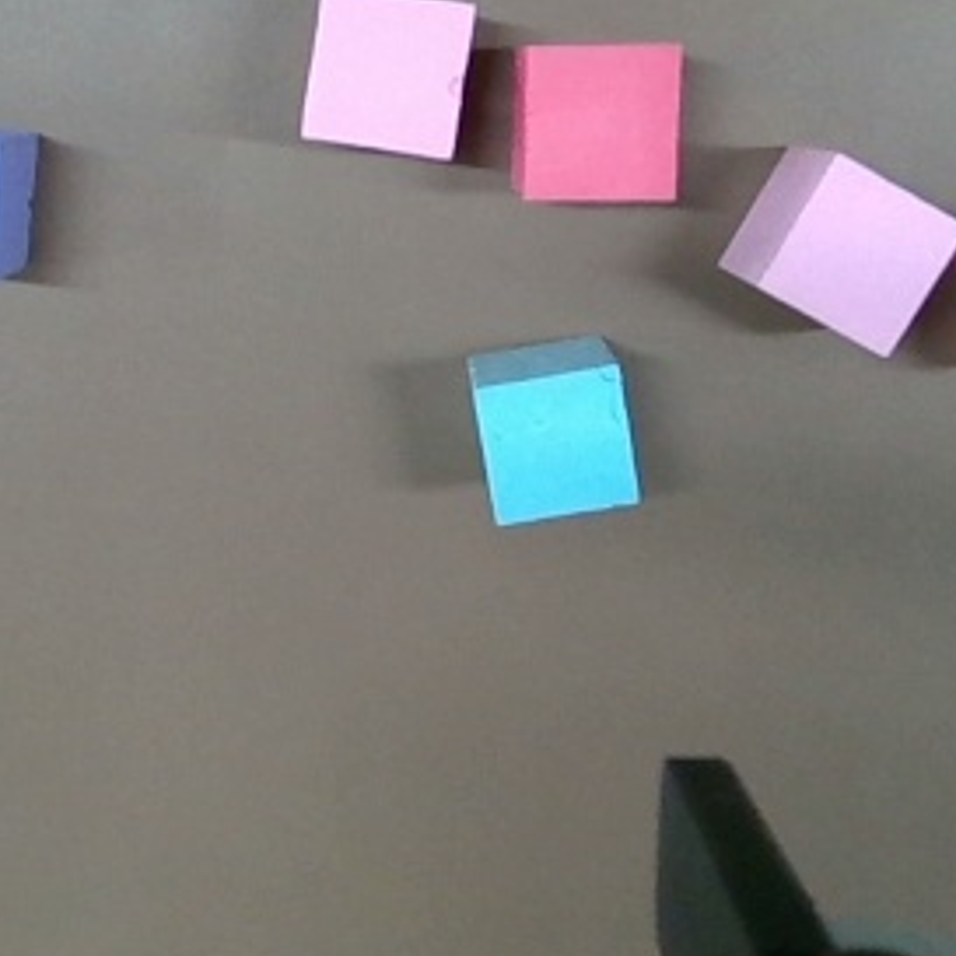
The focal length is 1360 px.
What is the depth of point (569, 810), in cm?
64.1
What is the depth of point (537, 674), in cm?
63.0
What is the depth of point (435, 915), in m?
0.653
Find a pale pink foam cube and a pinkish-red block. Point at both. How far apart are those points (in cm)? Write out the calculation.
Pale pink foam cube: at (386, 71), depth ~ 52.4 cm
Pinkish-red block: at (597, 106), depth ~ 52.7 cm
Gap in the image plane ~ 8.3 cm
Depth gap = 52.7 - 52.4 = 0.3 cm
Straight-line distance = sqrt(gap in the image plane**2 + depth gap**2) = sqrt(8.3**2 + 0.3**2) = 8.3 cm
